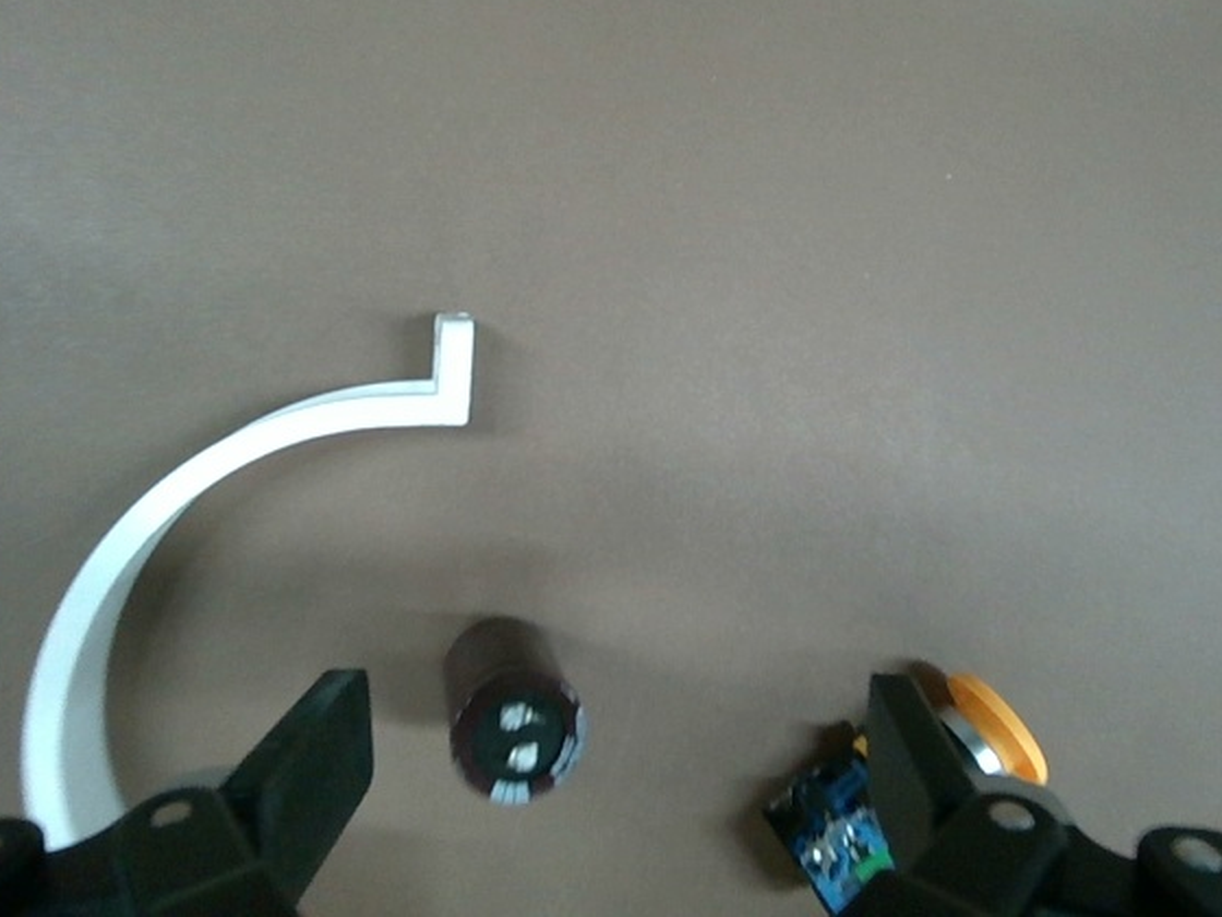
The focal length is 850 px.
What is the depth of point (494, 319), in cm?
22.5
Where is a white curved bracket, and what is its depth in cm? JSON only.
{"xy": [66, 765], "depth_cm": 18.2}
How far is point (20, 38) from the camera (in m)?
0.194
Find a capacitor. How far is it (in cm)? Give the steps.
Location: (518, 719)
Opposite edges: (452, 741), (564, 677)
Size in the image = sqrt((564 - 452)**2 + (741 - 677)**2) = 129 px
Actual size ~ 2.7 cm
Depth = focal length * actual size / size in the image = 850 * 2.7 / 129 = 17.8 cm
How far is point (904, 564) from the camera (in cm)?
26.4
